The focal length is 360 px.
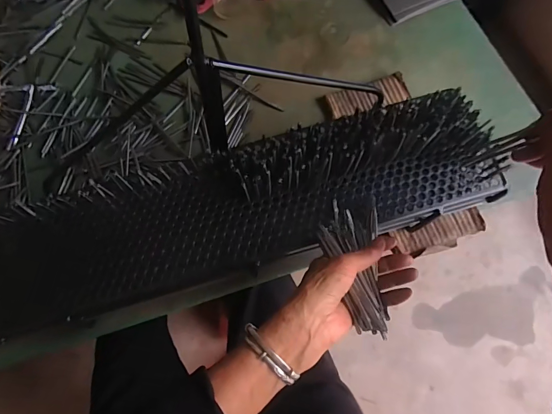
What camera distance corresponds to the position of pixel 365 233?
40.1 centimetres

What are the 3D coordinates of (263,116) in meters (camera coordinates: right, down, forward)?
(-0.021, -0.138, 0.547)

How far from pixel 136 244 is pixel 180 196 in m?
0.07

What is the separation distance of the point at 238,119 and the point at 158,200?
202 mm

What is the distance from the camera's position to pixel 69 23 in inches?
22.71

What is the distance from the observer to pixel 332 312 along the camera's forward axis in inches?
12.86

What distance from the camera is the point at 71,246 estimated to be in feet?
1.28

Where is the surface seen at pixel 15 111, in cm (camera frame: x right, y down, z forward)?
(-40.3, -14.8, 51.4)

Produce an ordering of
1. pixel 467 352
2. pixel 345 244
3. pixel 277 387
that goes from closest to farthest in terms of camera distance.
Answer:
pixel 277 387 → pixel 345 244 → pixel 467 352

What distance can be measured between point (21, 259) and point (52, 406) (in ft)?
2.43

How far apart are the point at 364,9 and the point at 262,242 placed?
1.513 feet

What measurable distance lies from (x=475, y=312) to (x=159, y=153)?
1.01m

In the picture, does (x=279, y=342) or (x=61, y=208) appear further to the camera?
(x=61, y=208)

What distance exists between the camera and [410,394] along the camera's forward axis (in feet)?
3.29

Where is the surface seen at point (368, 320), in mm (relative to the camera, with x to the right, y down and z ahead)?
(86, 107, 349)

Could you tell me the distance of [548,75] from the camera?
1.29 metres

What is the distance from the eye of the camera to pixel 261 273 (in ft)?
1.49

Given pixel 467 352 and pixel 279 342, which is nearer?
pixel 279 342

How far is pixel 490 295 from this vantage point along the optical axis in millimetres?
1093

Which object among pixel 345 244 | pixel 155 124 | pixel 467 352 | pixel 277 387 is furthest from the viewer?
pixel 467 352

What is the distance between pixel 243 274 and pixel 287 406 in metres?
0.17

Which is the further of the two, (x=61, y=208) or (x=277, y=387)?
(x=61, y=208)

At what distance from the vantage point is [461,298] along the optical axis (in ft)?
3.58
